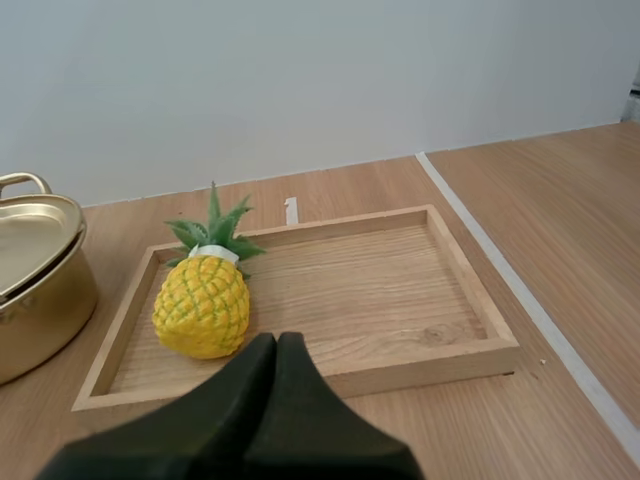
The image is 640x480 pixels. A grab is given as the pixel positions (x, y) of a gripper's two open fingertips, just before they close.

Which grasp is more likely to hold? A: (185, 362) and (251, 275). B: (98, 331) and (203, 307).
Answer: A

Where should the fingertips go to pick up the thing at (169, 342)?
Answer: [[141, 341], [264, 287]]

